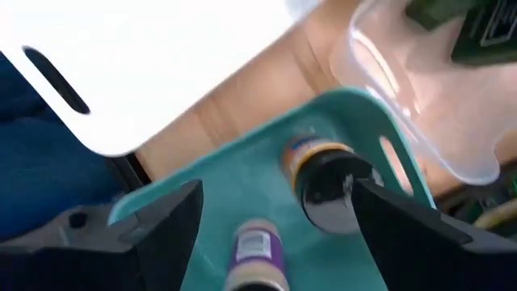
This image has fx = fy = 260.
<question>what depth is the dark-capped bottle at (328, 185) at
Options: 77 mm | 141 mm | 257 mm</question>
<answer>141 mm</answer>
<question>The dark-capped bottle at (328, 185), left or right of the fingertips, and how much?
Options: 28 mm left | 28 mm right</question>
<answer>28 mm right</answer>
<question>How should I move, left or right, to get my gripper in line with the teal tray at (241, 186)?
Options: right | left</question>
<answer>left</answer>
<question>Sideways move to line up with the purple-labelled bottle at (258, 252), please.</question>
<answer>8 mm left</answer>
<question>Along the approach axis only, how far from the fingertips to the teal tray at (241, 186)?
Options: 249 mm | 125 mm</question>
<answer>125 mm</answer>
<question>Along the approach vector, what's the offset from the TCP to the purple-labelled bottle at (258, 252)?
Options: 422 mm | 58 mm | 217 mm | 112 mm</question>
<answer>58 mm</answer>
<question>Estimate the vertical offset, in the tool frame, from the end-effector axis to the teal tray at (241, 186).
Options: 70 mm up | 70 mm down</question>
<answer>70 mm down</answer>
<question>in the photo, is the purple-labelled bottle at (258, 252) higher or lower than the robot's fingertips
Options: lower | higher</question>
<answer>lower</answer>
